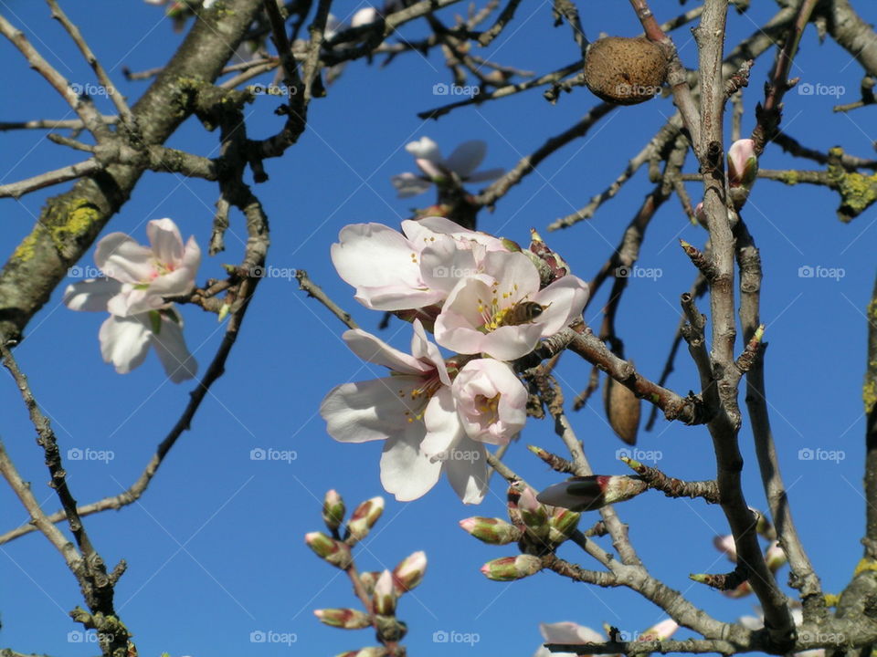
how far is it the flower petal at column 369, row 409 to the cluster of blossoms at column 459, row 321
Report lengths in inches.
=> ~2.2 in
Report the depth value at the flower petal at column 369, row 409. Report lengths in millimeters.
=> Looks like 377 mm.
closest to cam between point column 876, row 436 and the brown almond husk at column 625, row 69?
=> I'd say the brown almond husk at column 625, row 69.
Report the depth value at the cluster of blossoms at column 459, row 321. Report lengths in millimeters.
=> It's roughly 334 mm from the lens.
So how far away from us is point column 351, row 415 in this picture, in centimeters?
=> I'd say 37.7 cm.
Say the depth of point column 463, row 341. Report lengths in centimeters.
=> Around 32.9 cm.
